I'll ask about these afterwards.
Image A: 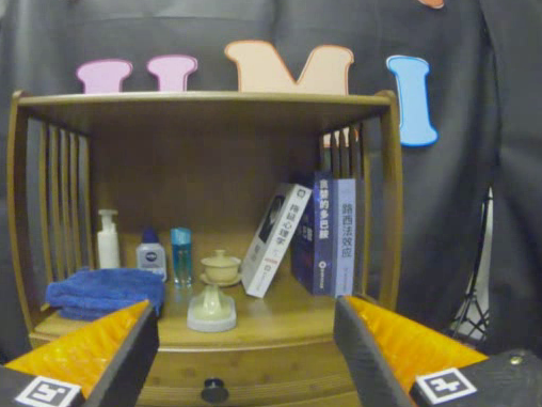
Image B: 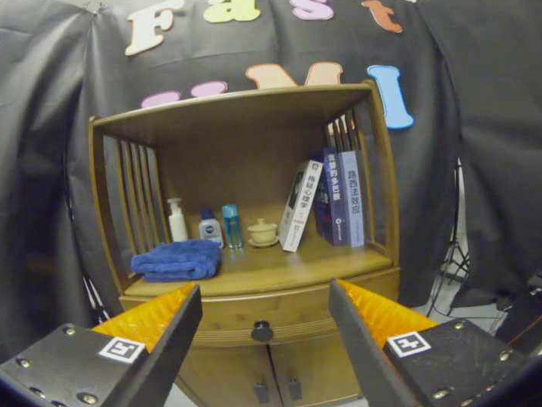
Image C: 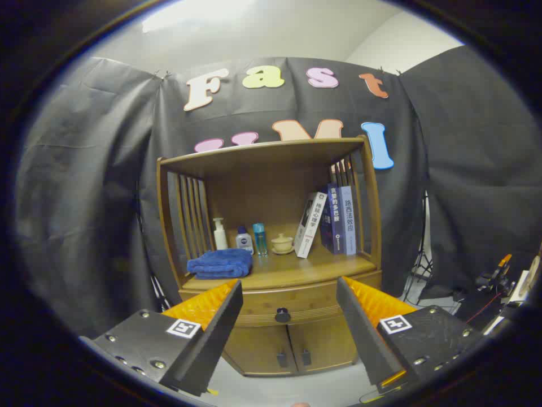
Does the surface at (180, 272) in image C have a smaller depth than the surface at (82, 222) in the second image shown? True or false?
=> True.
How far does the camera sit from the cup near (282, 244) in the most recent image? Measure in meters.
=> 0.658
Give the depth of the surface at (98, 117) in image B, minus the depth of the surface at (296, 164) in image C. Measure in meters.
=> -0.278
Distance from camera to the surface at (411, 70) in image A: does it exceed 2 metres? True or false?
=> False.
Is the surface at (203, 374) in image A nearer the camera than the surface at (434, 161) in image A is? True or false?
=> True.
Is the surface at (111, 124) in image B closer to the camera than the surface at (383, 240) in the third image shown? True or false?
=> True.
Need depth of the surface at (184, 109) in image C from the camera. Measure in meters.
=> 0.863
